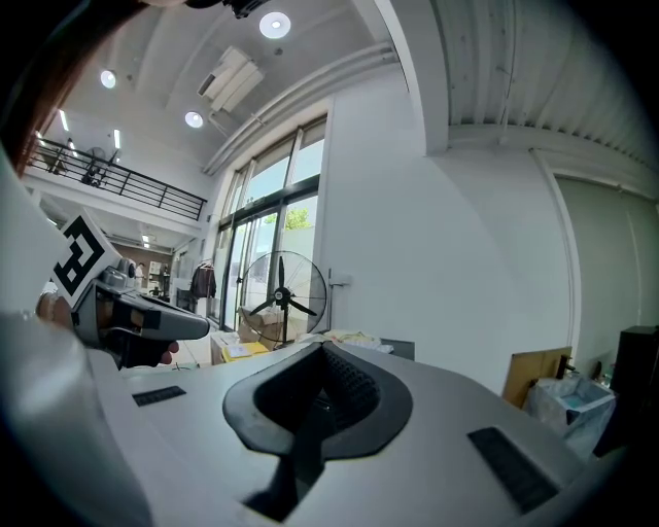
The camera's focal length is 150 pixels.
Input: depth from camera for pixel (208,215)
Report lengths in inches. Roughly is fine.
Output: 133 in
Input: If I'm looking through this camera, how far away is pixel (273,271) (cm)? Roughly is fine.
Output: 205 cm
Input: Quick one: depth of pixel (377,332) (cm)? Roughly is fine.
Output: 111 cm
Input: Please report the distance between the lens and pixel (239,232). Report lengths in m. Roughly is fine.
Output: 2.88 m
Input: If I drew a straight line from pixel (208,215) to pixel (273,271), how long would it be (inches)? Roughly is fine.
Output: 120 in
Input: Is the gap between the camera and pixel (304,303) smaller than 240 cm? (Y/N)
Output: Y
